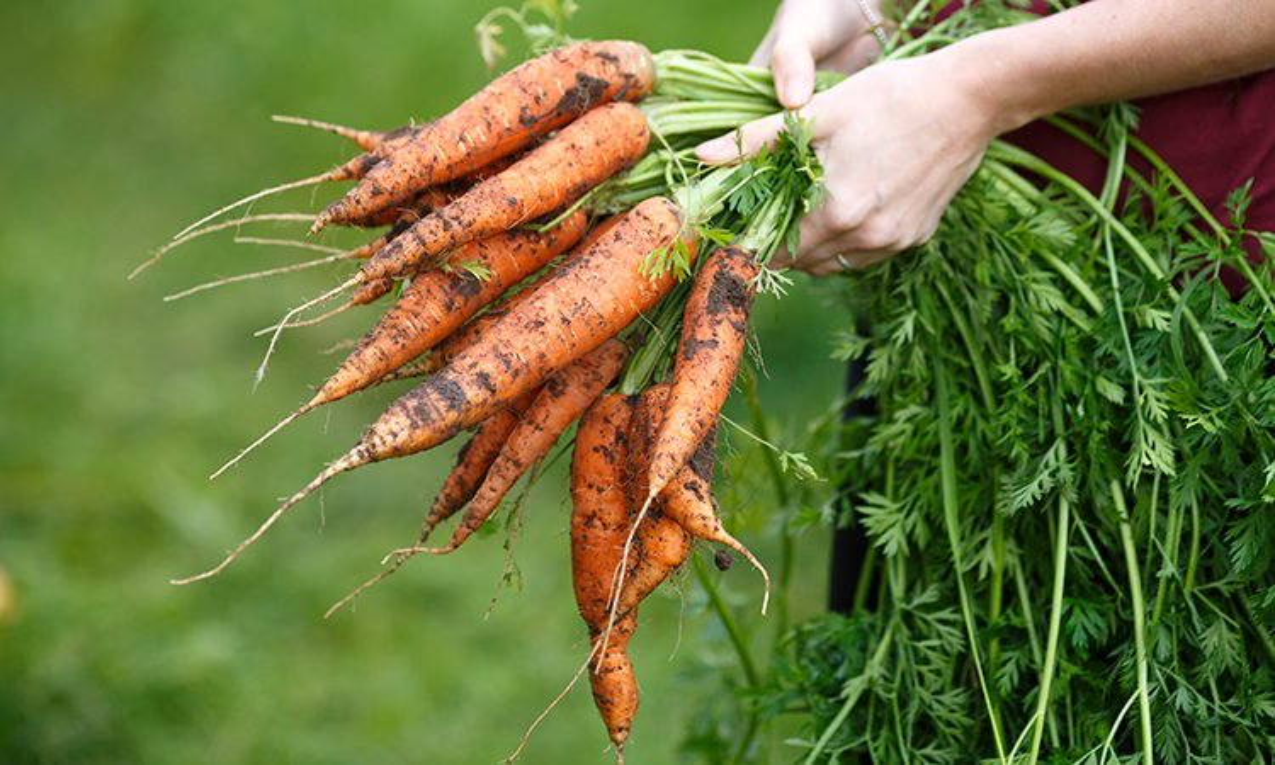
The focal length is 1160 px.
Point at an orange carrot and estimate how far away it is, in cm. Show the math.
Location: (522, 345)
Edge pixels: (181, 580), (680, 228)
Span in the image = sqrt((680 - 181)^2 + (580 - 228)^2) = 611 px
Actual span ≈ 16.5 cm
Distance from the camera = focal length * actual span / span in the image = 1160 * 16.5 / 611 = 31.3 cm
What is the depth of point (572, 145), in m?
0.325
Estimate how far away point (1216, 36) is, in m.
0.295
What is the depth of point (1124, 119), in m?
0.328
